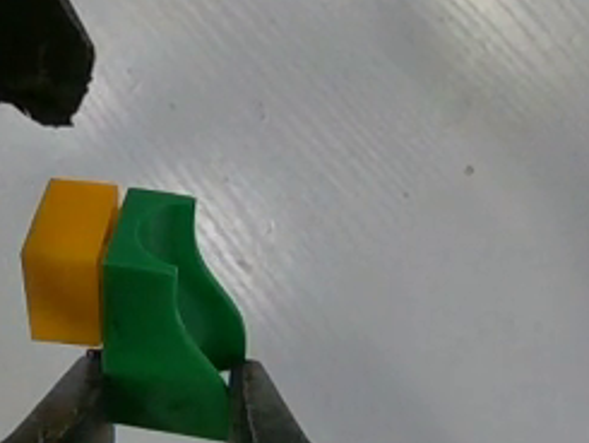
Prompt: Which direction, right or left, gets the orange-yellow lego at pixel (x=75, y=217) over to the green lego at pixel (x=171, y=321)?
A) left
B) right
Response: B

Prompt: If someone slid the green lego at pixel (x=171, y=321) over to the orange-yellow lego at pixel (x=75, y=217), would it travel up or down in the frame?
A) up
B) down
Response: A

